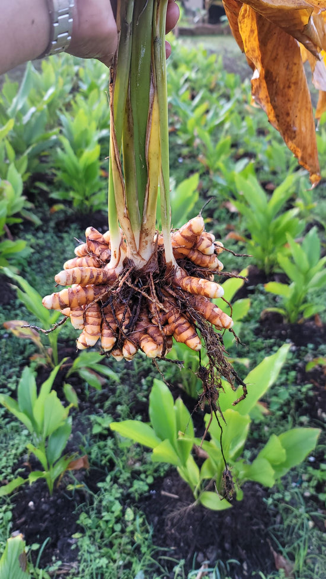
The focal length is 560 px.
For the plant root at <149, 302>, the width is 7.3 in.
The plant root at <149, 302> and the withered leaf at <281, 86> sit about 10.8 in from each other.
